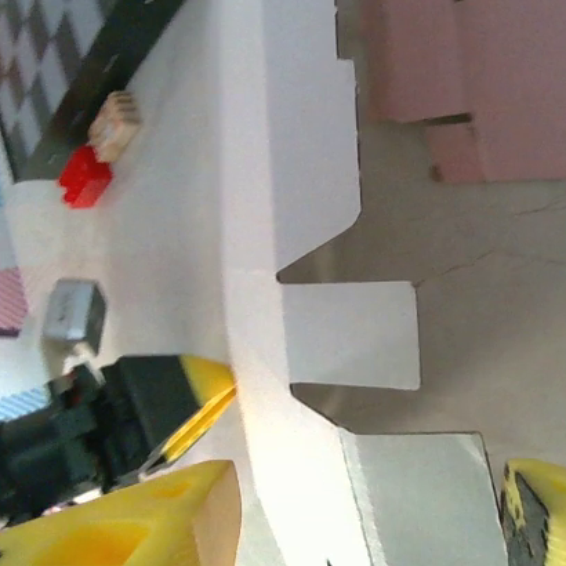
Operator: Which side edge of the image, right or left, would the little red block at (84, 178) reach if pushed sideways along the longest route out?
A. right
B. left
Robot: A.
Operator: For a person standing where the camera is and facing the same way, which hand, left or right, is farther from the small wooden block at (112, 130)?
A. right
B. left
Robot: A.
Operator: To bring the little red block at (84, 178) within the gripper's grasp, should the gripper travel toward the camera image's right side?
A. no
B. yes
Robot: A.
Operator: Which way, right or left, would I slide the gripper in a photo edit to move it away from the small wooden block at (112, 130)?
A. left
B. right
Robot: B.
